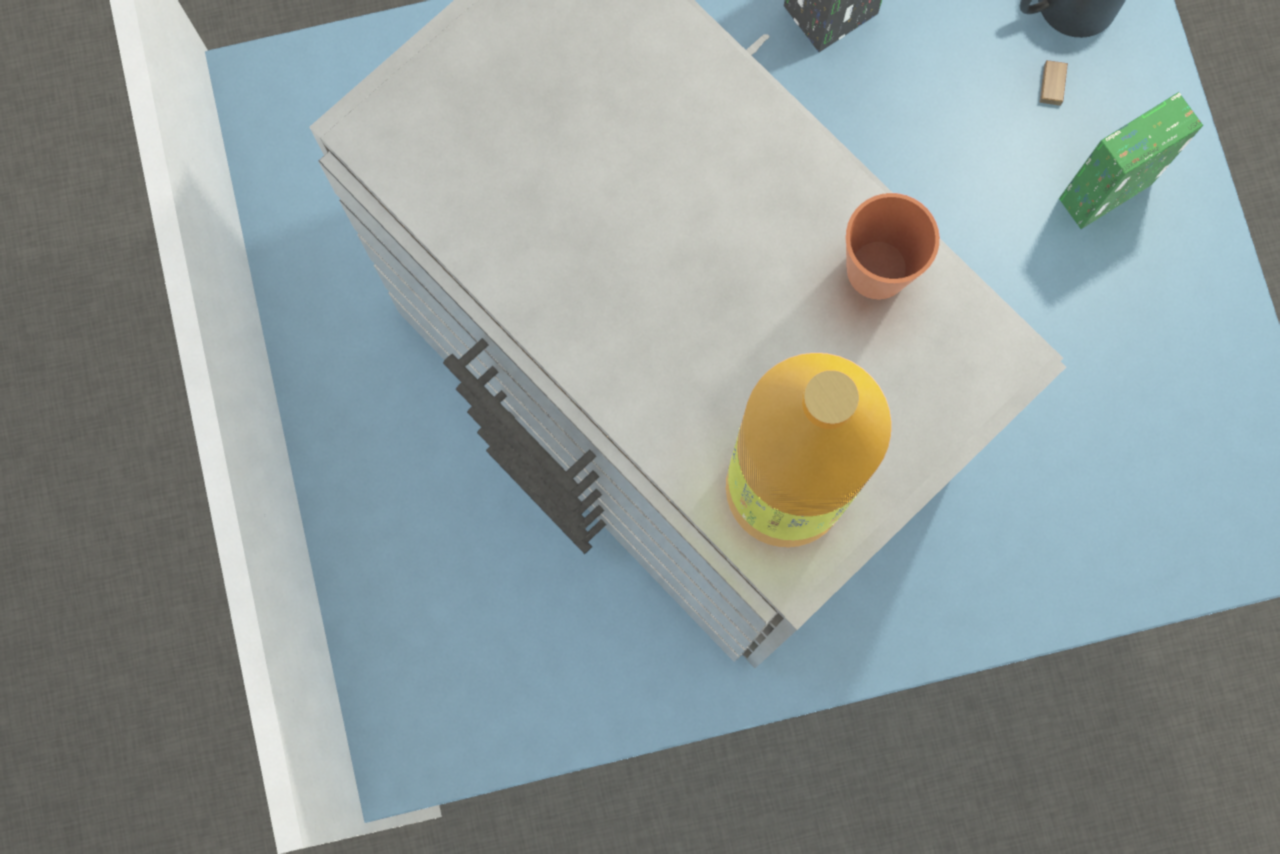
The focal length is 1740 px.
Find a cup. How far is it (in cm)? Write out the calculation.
Pixel: (889, 244)
Endpoints: (893, 193), (893, 295)
Size in the image = 295 - 193 = 102 px
Physical size ~ 7.2 cm
Depth = focal length * physical size / size in the image = 1740 * 7.2 / 102 = 122.8 cm
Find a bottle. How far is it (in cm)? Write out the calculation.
Pixel: (806, 448)
Endpoints: (745, 411), (861, 488)
Size in the image = sqrt((861 - 745)**2 + (488 - 411)**2) = 139 px
Physical size ~ 8.2 cm
Depth = focal length * physical size / size in the image = 1740 * 8.2 / 139 = 102.6 cm
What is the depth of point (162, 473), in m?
2.400
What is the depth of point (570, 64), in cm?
132.7
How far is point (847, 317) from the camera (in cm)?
128.8
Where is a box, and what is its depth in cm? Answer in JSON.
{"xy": [1130, 160], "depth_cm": 163.4}
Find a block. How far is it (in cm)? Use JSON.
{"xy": [1053, 82], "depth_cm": 181.6}
